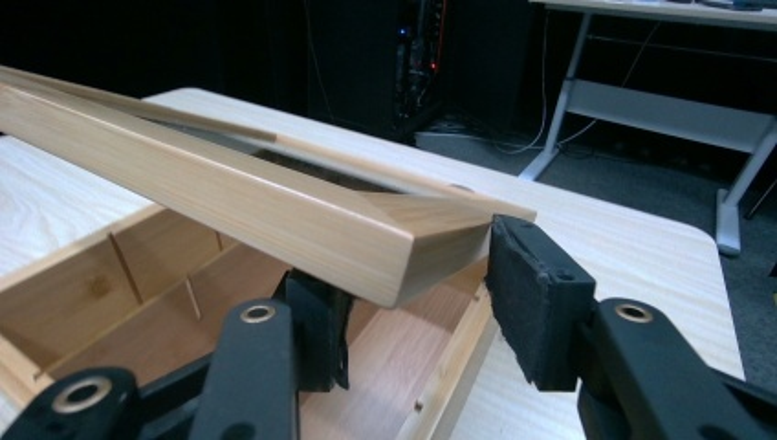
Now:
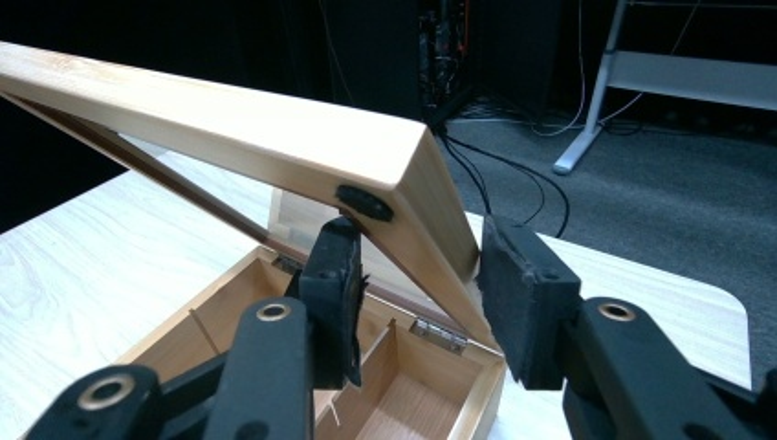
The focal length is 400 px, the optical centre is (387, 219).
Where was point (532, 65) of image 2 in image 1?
[499, 86]
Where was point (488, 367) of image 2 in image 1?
hidden
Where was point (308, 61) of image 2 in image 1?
[286, 57]
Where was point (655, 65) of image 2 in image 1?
[608, 94]
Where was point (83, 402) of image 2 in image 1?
on the gripper
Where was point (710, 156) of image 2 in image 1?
[652, 182]
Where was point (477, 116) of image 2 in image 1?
[444, 131]
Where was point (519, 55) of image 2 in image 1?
[487, 77]
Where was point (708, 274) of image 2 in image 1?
hidden
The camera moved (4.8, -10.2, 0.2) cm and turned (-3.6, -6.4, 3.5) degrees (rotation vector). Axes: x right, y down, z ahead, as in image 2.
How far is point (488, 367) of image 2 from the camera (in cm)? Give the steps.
Match in image 1: hidden, so can't triangulate
Estimated depth ≈ 24.2 cm
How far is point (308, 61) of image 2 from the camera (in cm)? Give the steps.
Match in image 1: (286, 57)
Lens distortion: small
With the camera's turn undone = (286, 57) rotated by (3.6, 6.4, -3.5) degrees = (320, 36)
Disparity in y = 36 - 61 = -25 px
Pixels from centre = 36 - 219 = -183 px
Depth = (focal length * move down - pixels from centre * move ahead) / disparity = (400 * (-10.2) - (-183) * 0.2) / (-25) = (-4080 - (-36.6)) / (-25) = -4043.4 / (-25) = 161.7 cm
